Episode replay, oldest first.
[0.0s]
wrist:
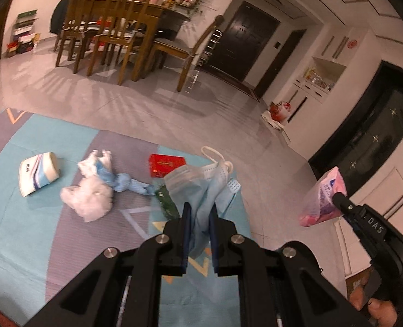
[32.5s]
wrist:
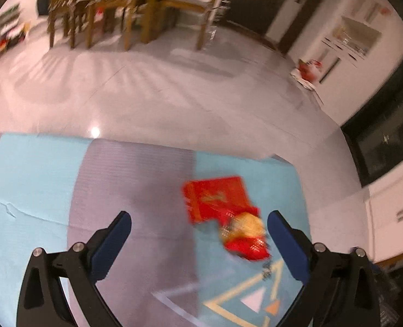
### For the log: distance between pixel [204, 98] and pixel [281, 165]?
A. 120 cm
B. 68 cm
B. 68 cm

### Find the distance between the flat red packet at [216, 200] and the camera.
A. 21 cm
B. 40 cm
A. 21 cm

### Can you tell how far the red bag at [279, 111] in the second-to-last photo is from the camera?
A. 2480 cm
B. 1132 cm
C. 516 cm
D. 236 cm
D. 236 cm

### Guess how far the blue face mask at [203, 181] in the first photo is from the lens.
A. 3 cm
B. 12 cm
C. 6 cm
B. 12 cm

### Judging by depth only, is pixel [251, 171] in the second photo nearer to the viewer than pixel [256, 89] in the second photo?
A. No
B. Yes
B. Yes

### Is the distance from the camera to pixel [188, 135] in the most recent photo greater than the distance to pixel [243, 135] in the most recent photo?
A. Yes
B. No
B. No

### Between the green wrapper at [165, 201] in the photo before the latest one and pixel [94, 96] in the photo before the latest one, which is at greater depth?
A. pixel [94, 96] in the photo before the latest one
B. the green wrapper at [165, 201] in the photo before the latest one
A. pixel [94, 96] in the photo before the latest one

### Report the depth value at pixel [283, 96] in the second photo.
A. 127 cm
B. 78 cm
A. 127 cm

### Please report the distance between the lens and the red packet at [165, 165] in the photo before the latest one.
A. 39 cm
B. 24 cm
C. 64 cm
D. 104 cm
A. 39 cm

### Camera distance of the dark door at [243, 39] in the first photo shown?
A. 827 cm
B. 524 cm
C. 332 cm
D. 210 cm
C. 332 cm

